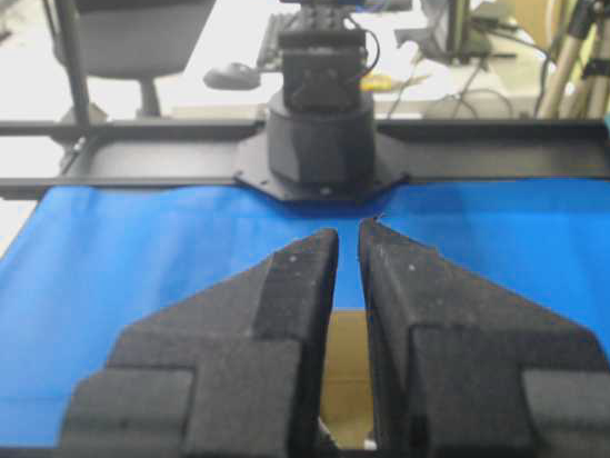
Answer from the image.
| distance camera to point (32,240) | 0.724 metres. |
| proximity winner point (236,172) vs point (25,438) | Point (25,438). |
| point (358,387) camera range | 0.541 metres. |
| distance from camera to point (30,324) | 0.610 metres. |
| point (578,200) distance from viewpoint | 0.778 metres. |
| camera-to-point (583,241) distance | 0.706 metres. |
